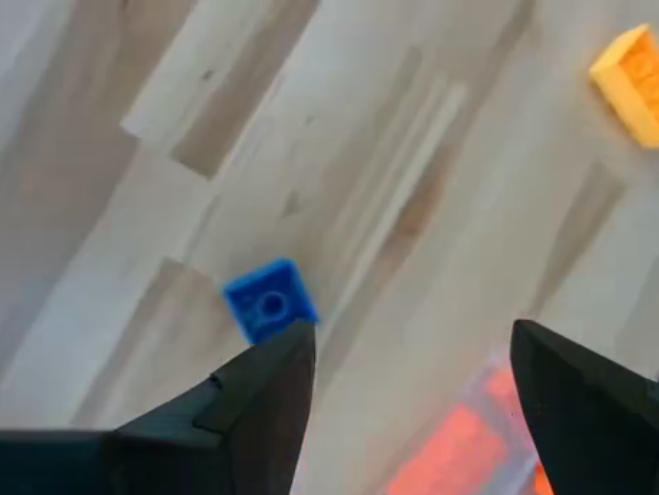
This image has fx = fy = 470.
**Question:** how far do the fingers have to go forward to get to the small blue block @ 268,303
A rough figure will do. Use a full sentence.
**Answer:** Only counting the approach direction, the small blue block @ 268,303 is forward of the fingertip plane by 4 inches.

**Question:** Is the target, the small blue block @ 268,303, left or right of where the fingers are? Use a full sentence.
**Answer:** To reach the small blue block @ 268,303, the hand has to go left.

